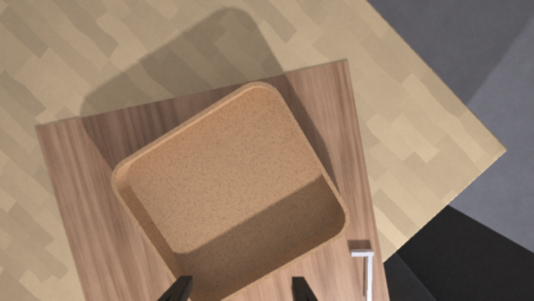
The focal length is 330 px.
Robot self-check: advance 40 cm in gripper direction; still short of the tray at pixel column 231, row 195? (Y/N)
N
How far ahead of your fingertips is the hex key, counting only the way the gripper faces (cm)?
21.5 cm
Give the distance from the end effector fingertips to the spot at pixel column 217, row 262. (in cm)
24.3 cm
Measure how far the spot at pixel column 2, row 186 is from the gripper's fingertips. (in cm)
36.2 cm
